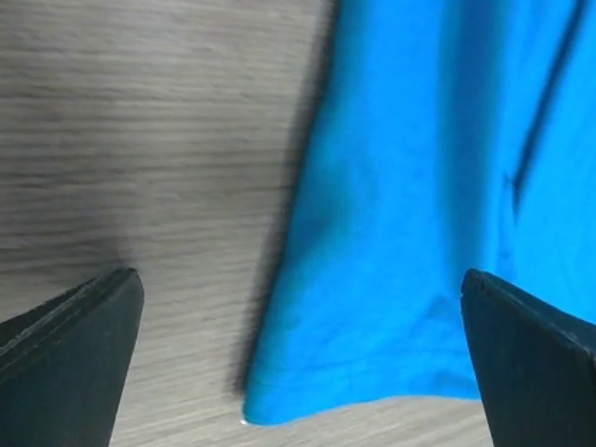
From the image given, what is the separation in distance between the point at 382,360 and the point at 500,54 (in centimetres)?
11.5

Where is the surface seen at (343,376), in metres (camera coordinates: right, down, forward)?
(0.017, 0.055, 0.204)

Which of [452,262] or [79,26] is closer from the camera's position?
[79,26]

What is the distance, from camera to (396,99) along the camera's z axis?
167mm

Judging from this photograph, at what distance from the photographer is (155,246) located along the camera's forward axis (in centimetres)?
15.2

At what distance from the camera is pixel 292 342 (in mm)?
183

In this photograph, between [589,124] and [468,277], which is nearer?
[468,277]

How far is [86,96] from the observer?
0.129m

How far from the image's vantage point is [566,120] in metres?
0.210

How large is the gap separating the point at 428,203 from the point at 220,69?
0.278ft

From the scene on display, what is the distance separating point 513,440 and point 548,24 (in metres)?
0.141

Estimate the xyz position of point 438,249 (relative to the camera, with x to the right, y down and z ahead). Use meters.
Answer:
(0.050, 0.009, 0.199)

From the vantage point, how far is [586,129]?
8.63 inches

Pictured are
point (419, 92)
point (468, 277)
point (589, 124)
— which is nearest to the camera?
point (468, 277)

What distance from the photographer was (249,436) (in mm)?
199

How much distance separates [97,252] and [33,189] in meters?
0.023

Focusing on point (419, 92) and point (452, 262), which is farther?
point (452, 262)

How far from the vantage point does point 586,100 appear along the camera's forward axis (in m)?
0.212

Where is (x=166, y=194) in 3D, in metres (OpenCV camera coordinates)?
(-0.034, -0.008, 0.148)

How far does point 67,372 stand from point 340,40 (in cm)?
10.7

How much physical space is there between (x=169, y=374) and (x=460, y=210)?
0.366 feet

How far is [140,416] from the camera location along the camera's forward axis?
172 mm

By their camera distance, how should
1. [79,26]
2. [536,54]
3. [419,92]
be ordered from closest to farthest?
[79,26], [419,92], [536,54]
